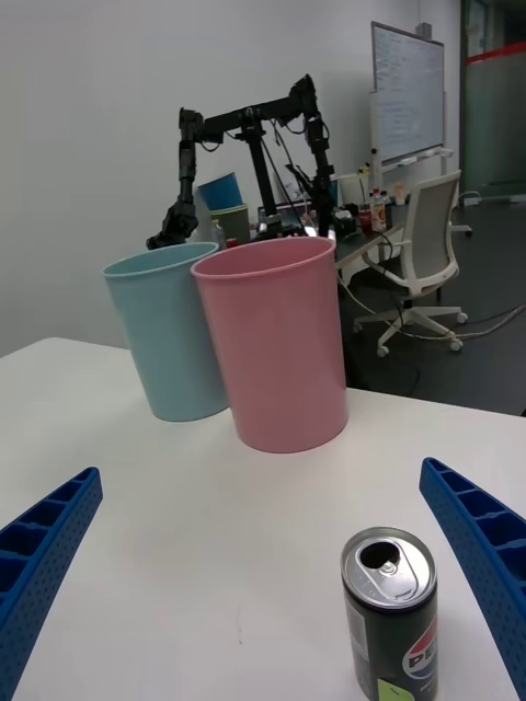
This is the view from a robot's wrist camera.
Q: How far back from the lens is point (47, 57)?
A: About 154 centimeters.
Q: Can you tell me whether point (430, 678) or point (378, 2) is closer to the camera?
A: Point (430, 678).
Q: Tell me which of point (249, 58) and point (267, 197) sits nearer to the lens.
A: Point (267, 197).
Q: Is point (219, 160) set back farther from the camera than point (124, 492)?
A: Yes.
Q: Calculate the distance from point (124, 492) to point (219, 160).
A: About 211 centimeters.
